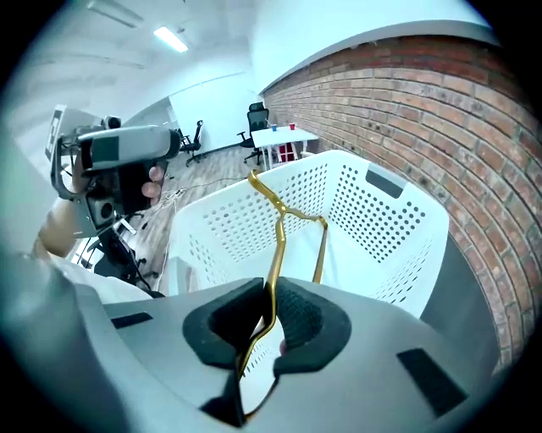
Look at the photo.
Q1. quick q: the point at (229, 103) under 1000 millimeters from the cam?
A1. no

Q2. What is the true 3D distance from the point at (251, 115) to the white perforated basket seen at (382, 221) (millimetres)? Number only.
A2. 2938

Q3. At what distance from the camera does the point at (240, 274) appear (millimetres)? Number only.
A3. 290

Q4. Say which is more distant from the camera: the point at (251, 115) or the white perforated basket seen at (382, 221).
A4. point at (251, 115)

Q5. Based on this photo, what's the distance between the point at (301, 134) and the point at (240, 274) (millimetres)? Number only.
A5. 1441

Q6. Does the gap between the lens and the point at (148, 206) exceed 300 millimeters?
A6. no

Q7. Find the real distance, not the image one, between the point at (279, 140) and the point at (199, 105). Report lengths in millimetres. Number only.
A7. 3473

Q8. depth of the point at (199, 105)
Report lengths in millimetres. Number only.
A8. 2676

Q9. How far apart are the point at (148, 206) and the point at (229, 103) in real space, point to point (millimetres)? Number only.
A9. 4185

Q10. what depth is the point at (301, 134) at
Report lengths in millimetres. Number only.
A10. 1223

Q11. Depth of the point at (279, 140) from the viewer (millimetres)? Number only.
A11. 1117

